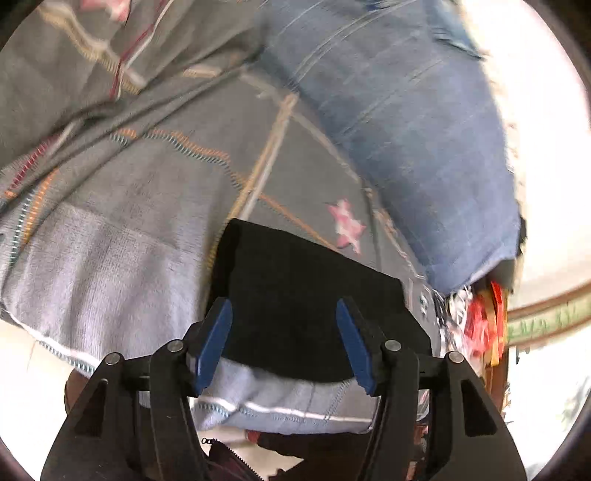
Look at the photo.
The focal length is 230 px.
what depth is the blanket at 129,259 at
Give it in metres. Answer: Approximately 0.128 metres.
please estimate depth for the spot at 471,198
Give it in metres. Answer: About 0.469 metres from the camera.
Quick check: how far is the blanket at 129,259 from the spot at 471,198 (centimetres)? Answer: I'd say 72.2 centimetres.
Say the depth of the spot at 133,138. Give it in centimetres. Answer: Somewhere near 14.4 centimetres.
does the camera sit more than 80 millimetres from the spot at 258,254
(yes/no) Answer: Yes.
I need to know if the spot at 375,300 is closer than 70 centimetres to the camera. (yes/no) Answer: Yes.
